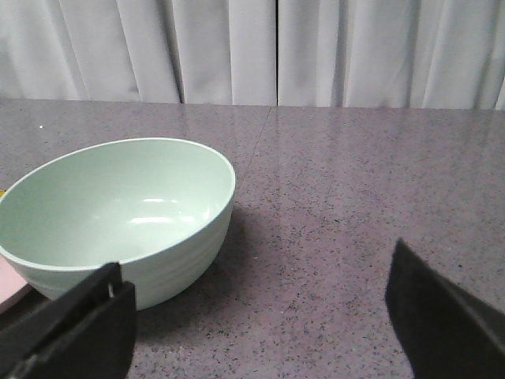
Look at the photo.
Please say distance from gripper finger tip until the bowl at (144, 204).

0.332 m

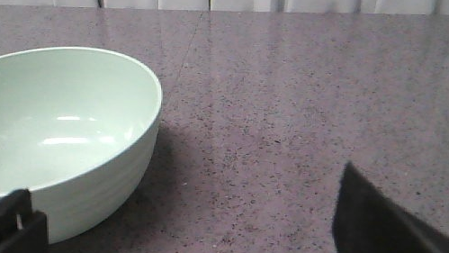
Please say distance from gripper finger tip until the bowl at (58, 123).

0.332 m

